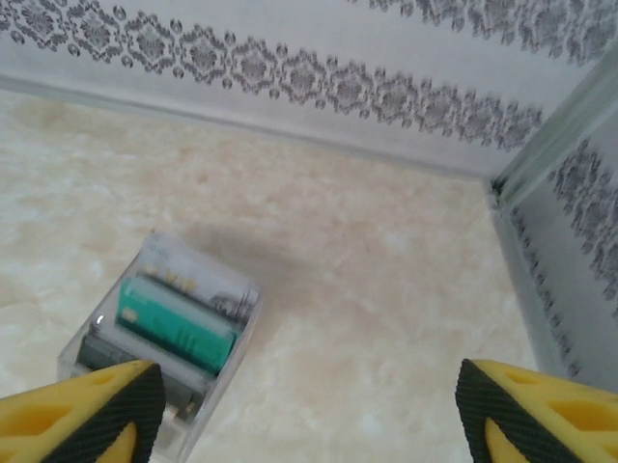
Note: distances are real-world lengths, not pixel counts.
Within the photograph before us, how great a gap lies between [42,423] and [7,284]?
315 mm

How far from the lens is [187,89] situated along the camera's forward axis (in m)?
0.474

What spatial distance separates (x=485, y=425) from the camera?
0.271ft

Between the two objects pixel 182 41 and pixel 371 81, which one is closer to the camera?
pixel 182 41

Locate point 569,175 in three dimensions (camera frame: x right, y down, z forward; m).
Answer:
(0.334, -0.078, 0.483)

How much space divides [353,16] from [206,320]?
344 millimetres

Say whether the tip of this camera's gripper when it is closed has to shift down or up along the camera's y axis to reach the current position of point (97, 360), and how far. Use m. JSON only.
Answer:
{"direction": "down", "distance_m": 0.050}

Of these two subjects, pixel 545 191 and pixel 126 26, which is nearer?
pixel 126 26

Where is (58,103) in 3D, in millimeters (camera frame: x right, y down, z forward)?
(-296, -156, 443)

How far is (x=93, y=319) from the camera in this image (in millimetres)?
261

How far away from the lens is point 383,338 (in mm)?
363

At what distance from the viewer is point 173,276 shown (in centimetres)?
28.6

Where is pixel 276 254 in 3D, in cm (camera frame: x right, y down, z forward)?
(-3.3, 1.9, 39.1)

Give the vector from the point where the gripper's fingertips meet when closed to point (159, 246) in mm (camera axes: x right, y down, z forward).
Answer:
(-111, -27, 186)

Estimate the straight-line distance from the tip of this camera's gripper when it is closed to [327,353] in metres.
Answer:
0.259

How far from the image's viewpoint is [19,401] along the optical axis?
72 mm

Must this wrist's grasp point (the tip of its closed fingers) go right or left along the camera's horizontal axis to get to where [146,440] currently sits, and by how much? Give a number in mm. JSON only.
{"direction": "left", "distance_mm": 39}

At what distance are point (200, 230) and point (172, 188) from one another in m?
0.062

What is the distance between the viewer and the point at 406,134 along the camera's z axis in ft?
1.717

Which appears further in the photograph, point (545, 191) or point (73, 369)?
point (545, 191)

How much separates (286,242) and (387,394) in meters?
0.177

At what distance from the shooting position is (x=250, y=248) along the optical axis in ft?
1.274

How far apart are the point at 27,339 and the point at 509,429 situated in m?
0.343

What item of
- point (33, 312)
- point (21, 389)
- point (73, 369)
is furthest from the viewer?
point (33, 312)

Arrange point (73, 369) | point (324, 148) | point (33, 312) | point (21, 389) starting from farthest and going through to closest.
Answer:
1. point (324, 148)
2. point (33, 312)
3. point (21, 389)
4. point (73, 369)

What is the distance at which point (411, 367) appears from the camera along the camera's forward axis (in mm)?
352

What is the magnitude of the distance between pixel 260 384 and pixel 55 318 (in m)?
0.176
